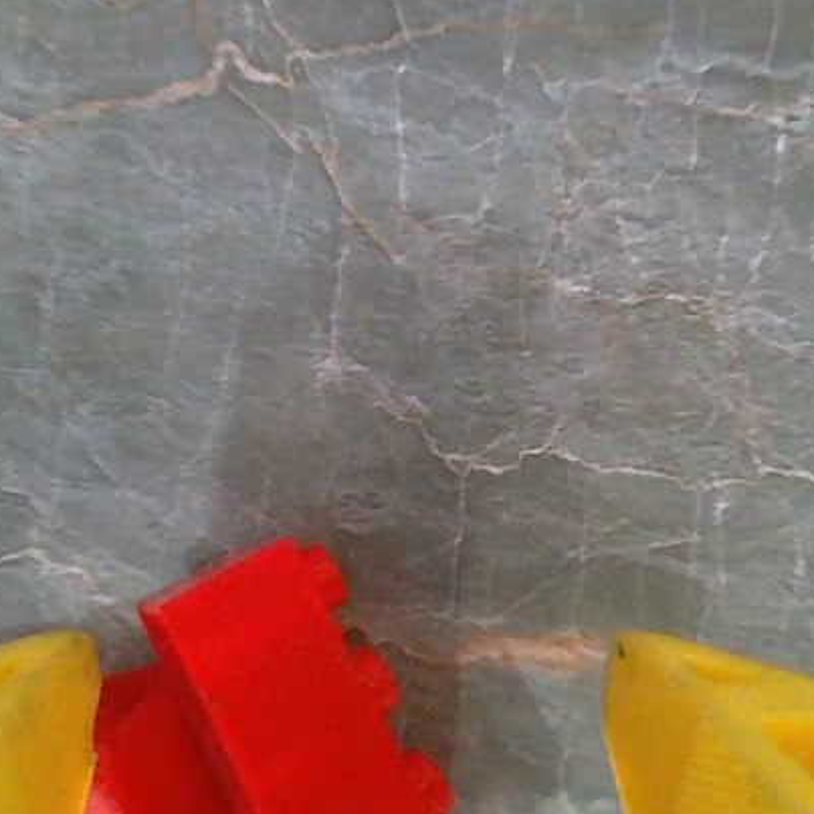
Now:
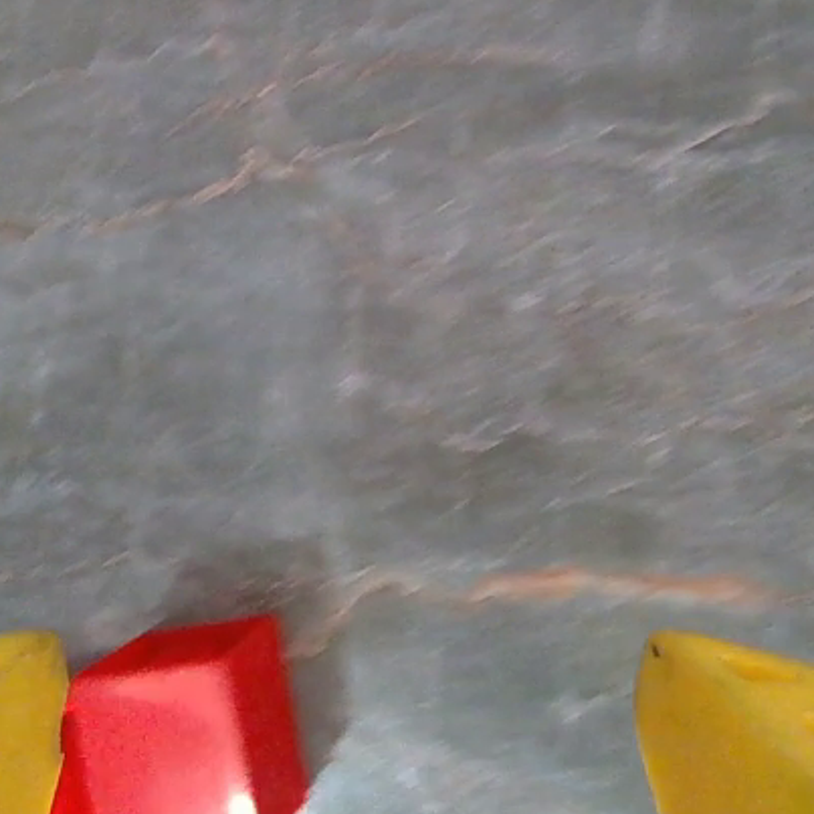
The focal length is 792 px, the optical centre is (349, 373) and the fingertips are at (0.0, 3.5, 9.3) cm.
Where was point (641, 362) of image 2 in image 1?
[714, 384]
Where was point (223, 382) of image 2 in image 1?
[164, 349]
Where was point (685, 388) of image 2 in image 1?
[768, 425]
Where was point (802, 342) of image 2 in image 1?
out of view
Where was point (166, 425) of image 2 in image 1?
[86, 396]
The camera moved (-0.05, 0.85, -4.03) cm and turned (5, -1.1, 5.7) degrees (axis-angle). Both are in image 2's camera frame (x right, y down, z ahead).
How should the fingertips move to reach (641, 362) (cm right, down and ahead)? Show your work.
Same point in image 1: (714, 384)
Lens distortion: small
Without the rotation = (714, 384) rotated by (-5, 1.1, -5.7) degrees = (736, 416)
Shift in x = 736 - 641 = 95 px
Pixels from centre = 736 - 349 = 387 px
Depth = (focal length · move right - pixels from centre · move ahead) / shift = (792 · (-0.05) - 387 · (-4.03)) / 95 = (-39.6 - (-1559.61)) / 95 = 1520.01 / 95 = 16.0 cm
Right of the camera = (x - centre x) · depth / focal length = (641 - 349) · 16.0 / 792 = 5.9 cm
Down from the camera = (y - centre y) · depth / focal length = (362 - 373) · 16.0 / 792 = -0.2 cm
Offset = (right, down, depth) - fingertips = (5.9, -0.2, 16.0) - (0.0, 3.5, 9.3) = (5.9, -3.7, 6.7) cm
Between the fingers? no
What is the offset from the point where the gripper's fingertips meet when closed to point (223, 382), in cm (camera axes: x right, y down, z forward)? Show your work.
Same point in image 1: (164, 349)
Lens distortion: small
Without the rotation = (164, 349) rotated by (-5, 1.1, -5.7) degrees = (182, 436)
Shift in y = 436 - 382 = 54 px
Pixels from centre = 436 - 373 = 63 px
Depth = (focal length · move down - pixels from centre · move ahead) / shift = (792 · 0.85 - 63 · (-4.03)) / 54 = (673.2 - (-253.89)) / 54 = 927.09 / 54 = 17.2 cm
Right of the camera = (x - centre x) · depth / focal length = (223 - 349) · 17.2 / 792 = -2.7 cm
Down from the camera = (y - centre y) · depth / focal length = (382 - 373) · 17.2 / 792 = 0.2 cm
Offset = (right, down, depth) - fingertips = (-2.7, 0.2, 17.2) - (0.0, 3.5, 9.3) = (-2.7, -3.3, 7.9) cm
Between the fingers? no
